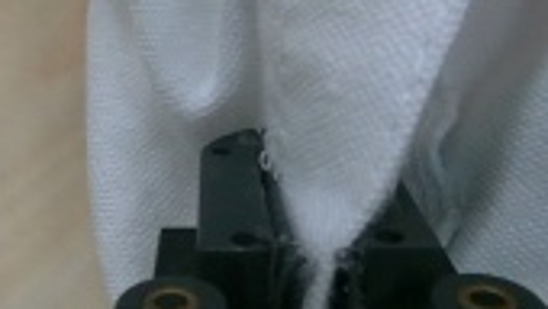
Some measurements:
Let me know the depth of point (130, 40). The z-distance from the camera to point (130, 40) is 138 millimeters.
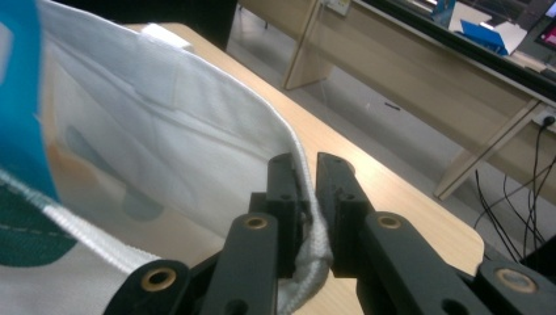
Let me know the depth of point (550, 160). The z-distance from the camera to point (550, 160) is 1265 millimeters.
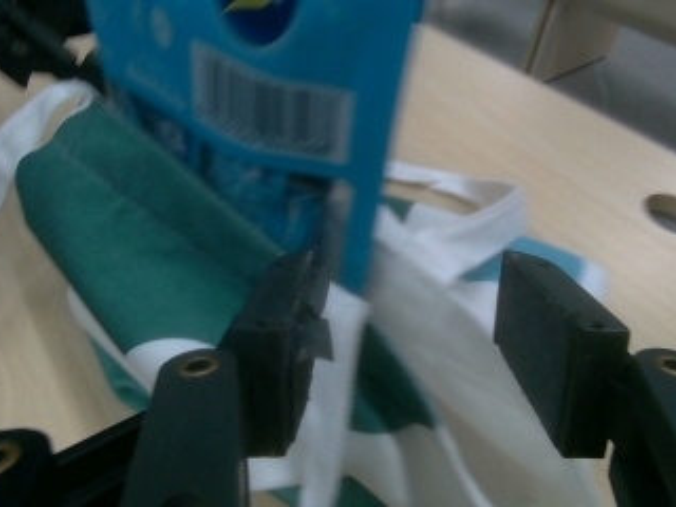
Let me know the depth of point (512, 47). The z-distance from the camera to point (512, 47) is 1954 millimeters.
